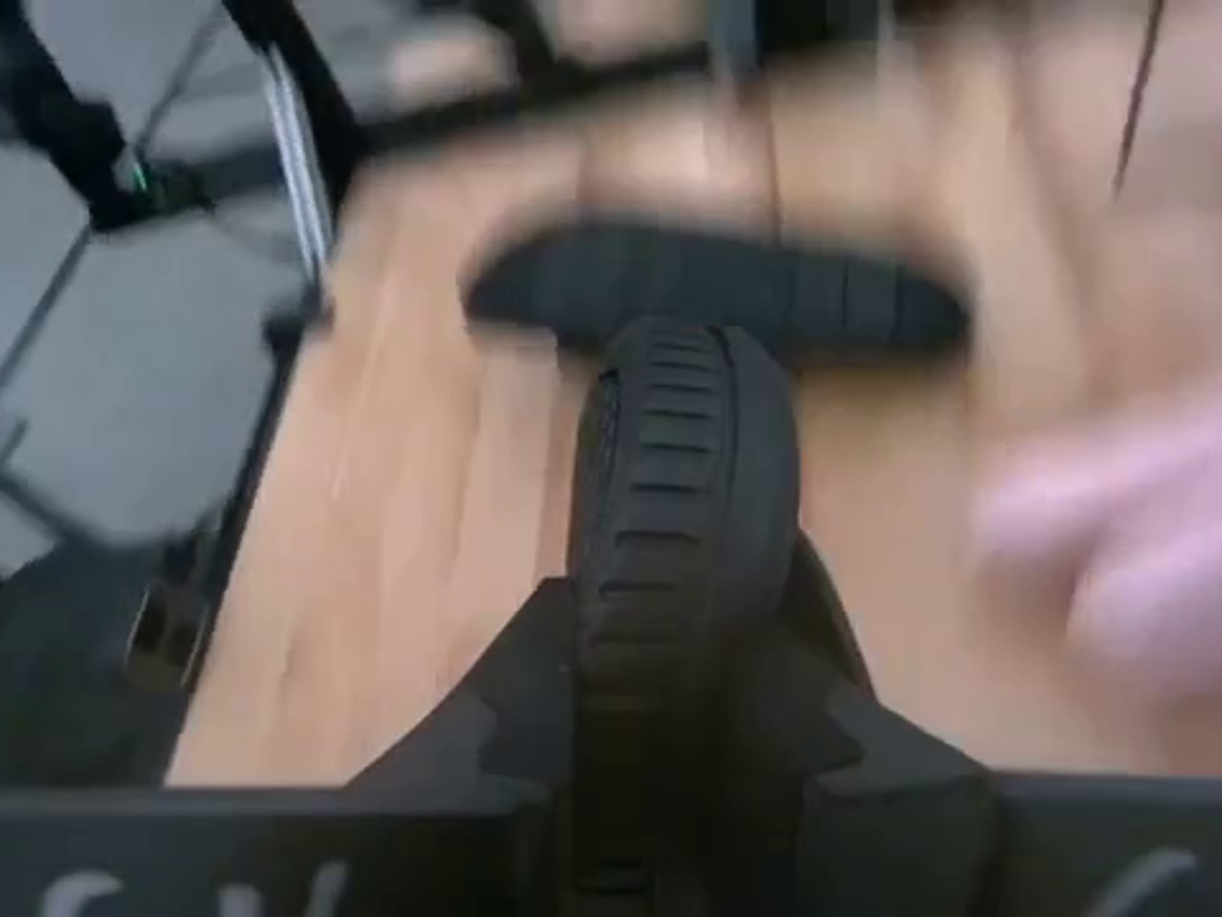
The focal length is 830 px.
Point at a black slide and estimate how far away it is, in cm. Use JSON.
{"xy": [826, 301], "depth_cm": 40.2}
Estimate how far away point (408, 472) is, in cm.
49.9
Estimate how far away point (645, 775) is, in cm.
8.1
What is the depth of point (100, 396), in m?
2.134
